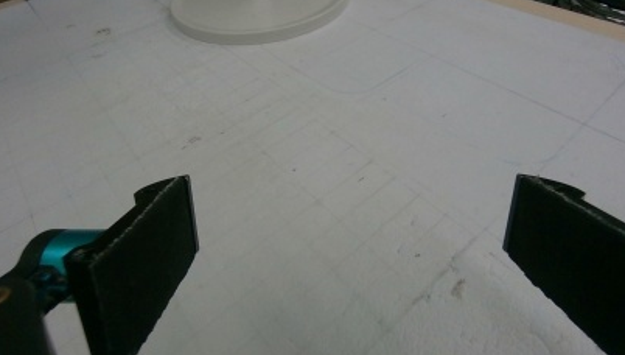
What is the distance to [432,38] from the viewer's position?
0.319 meters

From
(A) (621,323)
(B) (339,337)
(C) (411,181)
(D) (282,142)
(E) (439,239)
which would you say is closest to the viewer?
(A) (621,323)

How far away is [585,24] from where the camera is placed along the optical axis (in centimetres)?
31.4

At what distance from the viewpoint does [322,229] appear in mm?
195

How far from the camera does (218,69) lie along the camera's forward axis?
312 mm

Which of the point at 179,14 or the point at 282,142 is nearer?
the point at 282,142

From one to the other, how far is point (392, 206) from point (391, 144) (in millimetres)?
53

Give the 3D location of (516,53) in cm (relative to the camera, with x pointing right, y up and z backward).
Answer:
(17.9, 10.8, -29.2)

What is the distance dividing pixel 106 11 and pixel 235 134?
1.025 feet

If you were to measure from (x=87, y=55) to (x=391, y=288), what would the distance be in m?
0.376

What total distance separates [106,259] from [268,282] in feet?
0.408

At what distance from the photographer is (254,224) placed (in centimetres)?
20.0

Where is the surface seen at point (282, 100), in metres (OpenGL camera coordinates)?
(-0.025, 0.063, -0.275)

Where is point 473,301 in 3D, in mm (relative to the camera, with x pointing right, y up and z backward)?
(78, -60, -163)

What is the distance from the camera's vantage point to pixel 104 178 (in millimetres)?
234

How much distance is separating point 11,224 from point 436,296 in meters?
0.258

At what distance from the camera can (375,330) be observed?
6.20 inches

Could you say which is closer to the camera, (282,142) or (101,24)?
(282,142)

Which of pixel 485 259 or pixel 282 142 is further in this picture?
pixel 282 142

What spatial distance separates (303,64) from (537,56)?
20.2 cm

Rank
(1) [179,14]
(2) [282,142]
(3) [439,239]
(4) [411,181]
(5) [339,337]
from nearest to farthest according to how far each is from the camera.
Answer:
(5) [339,337] < (3) [439,239] < (4) [411,181] < (2) [282,142] < (1) [179,14]

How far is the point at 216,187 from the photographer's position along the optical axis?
8.69 inches

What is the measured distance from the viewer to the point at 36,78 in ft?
1.075
